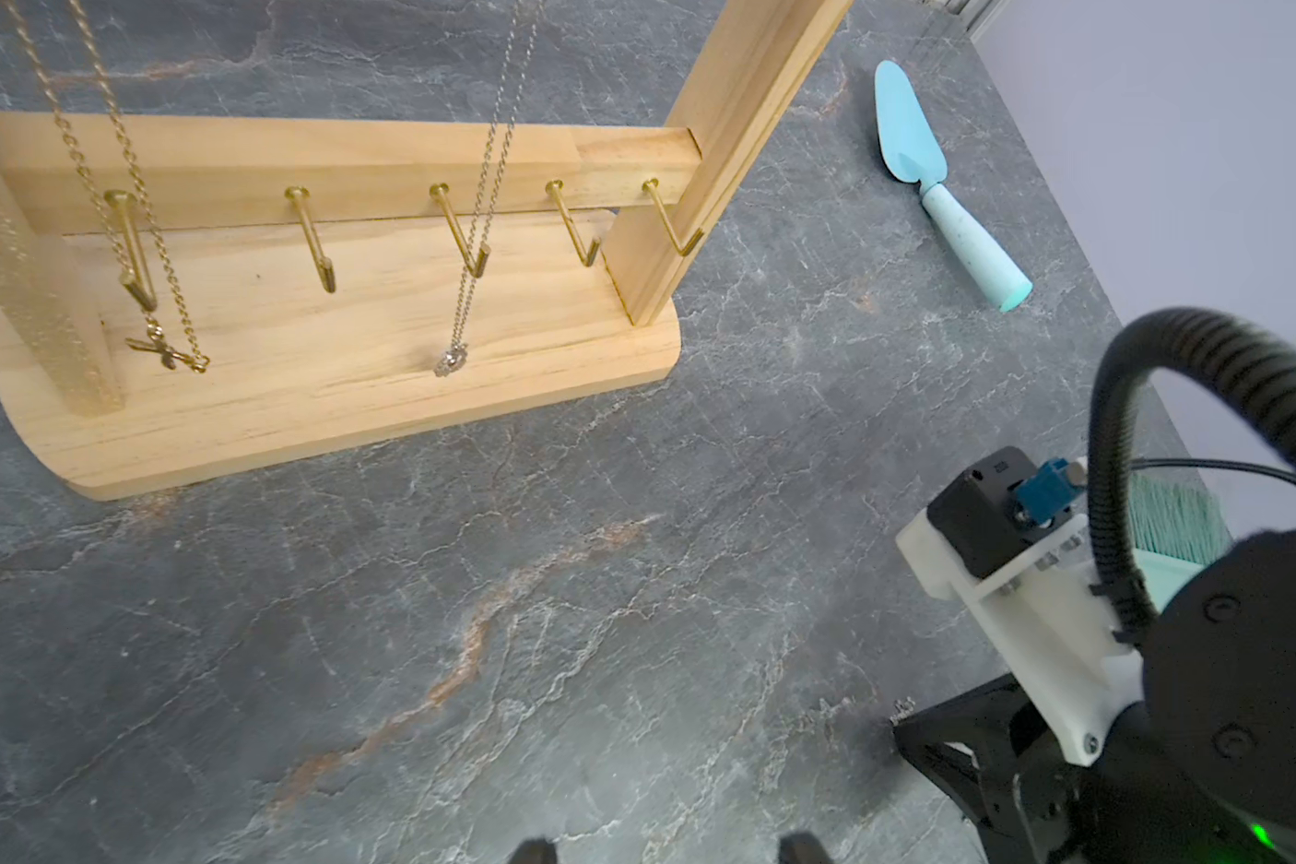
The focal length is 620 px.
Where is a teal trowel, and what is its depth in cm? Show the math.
Position in the image: (910, 145)
Edges: (875, 85), (1010, 309)
Apparent size = √((1010 - 875)² + (309 - 85)²) = 262 px
Real size ≈ 18.6 cm
Distance from the camera = focal length · real size / apparent size = 620 · 18.6 / 262 = 44.0 cm
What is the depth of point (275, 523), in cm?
22.1
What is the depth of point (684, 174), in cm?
24.0
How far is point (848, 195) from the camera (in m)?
0.435
